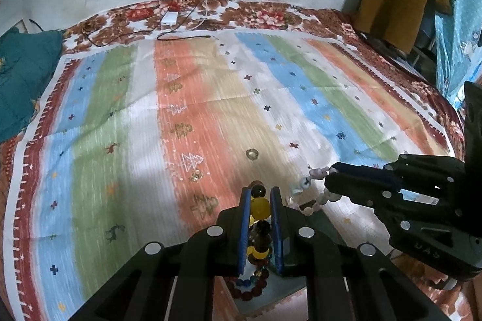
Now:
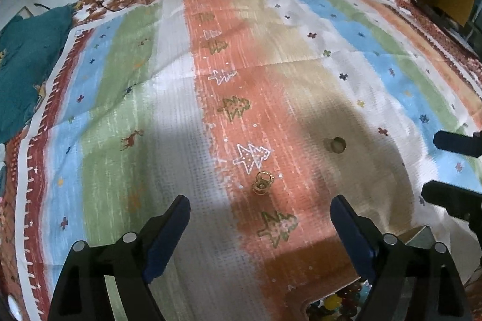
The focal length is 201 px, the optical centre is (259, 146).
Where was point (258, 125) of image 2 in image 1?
[197, 142]
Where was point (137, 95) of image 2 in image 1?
[117, 118]
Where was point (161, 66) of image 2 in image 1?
[134, 99]
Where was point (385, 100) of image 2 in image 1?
[300, 124]
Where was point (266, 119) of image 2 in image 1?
[202, 138]
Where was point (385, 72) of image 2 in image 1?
[307, 102]
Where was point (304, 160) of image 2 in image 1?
[226, 164]
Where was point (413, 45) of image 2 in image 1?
[347, 77]
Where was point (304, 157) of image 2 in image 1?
[226, 162]
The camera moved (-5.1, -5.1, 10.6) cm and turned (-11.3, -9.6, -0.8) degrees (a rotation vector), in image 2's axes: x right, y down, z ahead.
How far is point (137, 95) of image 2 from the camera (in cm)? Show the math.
Match in image 1: (117, 118)
Lens distortion: too large to triangulate
Depth by eye ≈ 23.8 cm
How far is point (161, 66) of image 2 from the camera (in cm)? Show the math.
Match in image 1: (134, 99)
Lens distortion: too large to triangulate
Depth by eye ≈ 27.5 cm
